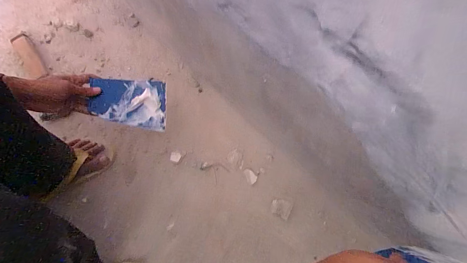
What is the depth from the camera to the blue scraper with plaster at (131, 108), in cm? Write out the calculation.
Edges: (87, 103), (166, 106)
True size across the view ≈ 16.0 cm
Apparent size = √((166 - 87)² + (106 - 103)²) = 79 px
Focal length ≈ 230 px
Distance = focal length × true size / apparent size = 230 × 16.0 / 79 = 46.6 cm
